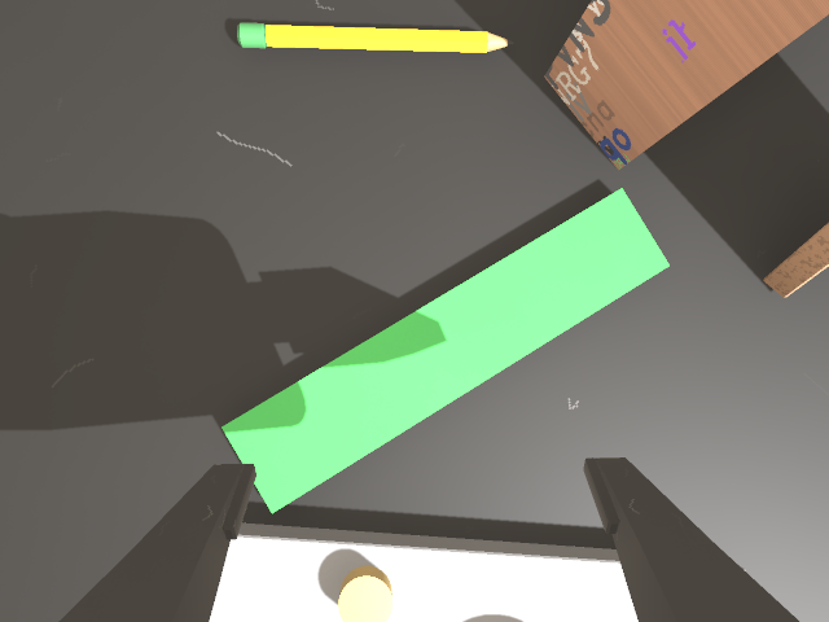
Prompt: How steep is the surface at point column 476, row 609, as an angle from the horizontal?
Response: 0 degrees

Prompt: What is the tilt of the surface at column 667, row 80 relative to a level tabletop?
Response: 90 degrees

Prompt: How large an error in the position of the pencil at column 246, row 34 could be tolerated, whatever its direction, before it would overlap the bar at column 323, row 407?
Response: 0.058 metres

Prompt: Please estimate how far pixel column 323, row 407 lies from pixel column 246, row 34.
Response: 0.116 metres

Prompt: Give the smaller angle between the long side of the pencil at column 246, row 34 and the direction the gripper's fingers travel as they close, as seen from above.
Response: 0 degrees

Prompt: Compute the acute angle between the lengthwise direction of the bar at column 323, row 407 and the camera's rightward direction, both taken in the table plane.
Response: 31 degrees

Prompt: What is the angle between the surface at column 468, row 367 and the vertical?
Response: 90 degrees

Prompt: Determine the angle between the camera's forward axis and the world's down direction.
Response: 6 degrees

